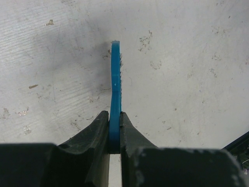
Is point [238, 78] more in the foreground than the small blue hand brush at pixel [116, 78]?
nope

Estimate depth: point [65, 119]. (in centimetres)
About 27.3 cm.

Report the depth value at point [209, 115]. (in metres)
0.411 m, roughly.

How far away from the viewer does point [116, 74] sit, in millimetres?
About 154 mm.

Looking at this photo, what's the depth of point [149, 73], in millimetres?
Close to 313 mm.

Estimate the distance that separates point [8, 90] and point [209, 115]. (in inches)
Roughly 16.3 in.

